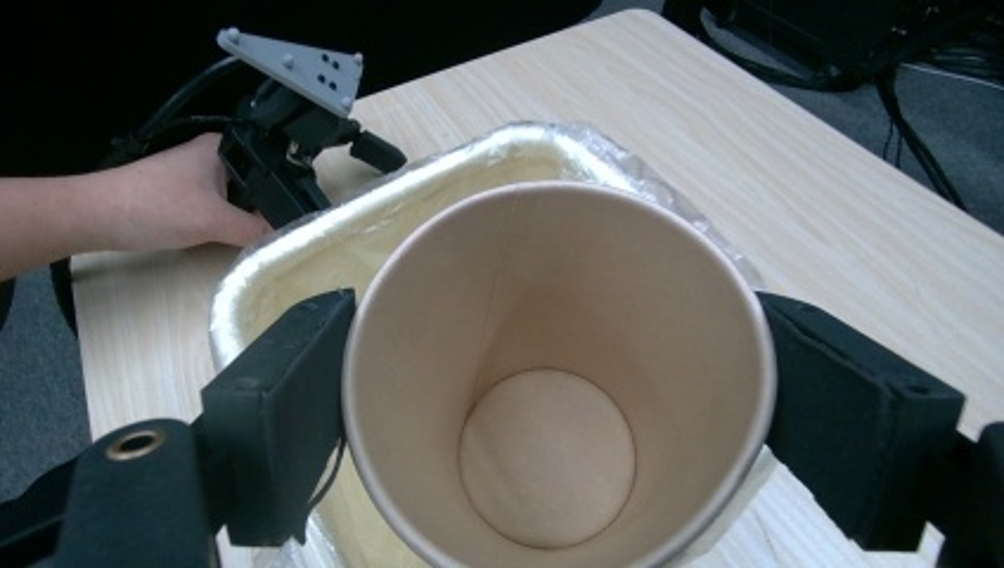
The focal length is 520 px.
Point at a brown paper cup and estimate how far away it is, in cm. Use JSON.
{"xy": [560, 363], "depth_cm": 16.1}
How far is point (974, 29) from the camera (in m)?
1.71
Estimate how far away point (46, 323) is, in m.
1.10
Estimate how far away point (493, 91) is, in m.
0.49
